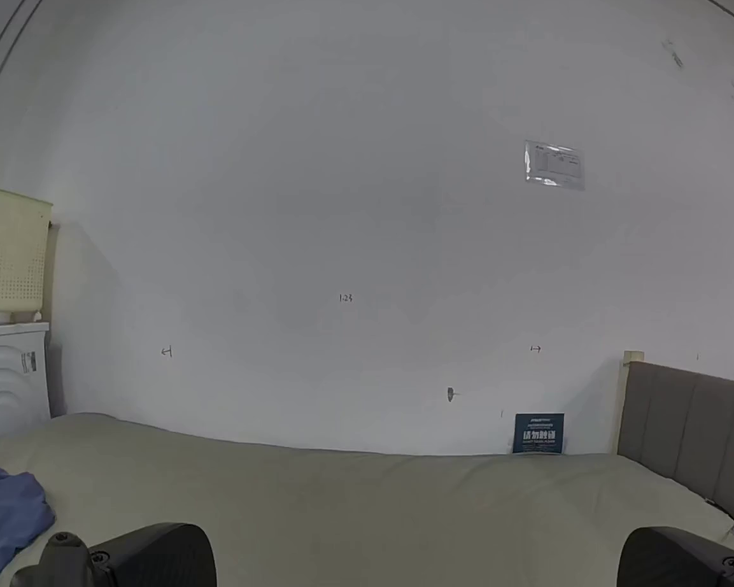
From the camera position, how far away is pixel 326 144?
1.16 metres

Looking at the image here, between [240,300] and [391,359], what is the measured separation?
1.712 ft

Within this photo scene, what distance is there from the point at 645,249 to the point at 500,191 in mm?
589

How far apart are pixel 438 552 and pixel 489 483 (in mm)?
324

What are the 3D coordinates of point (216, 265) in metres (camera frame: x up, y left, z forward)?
(0.103, 0.502, 1.159)

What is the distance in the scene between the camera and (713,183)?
1027mm

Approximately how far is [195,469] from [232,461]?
0.12m

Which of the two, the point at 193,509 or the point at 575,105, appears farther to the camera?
the point at 575,105

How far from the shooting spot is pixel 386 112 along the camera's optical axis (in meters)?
1.15

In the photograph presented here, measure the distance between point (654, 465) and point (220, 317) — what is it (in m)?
1.39

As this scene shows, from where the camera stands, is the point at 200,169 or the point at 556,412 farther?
the point at 200,169

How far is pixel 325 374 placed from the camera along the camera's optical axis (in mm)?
1099

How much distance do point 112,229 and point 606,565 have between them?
1.77 metres

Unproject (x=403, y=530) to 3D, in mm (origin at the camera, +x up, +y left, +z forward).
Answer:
(-434, -57, 568)

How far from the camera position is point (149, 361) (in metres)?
1.16

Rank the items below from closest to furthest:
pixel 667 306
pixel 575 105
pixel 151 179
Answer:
pixel 667 306 → pixel 575 105 → pixel 151 179

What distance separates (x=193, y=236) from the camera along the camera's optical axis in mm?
1175

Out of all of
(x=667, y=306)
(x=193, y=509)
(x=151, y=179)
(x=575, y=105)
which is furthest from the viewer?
(x=151, y=179)

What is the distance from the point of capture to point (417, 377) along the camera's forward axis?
1.08 metres

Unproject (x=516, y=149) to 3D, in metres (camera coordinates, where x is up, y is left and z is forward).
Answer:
(0.506, -0.487, 1.111)

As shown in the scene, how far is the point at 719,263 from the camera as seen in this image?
1001mm

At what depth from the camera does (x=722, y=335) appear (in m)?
0.98

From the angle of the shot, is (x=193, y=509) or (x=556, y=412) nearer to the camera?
(x=193, y=509)
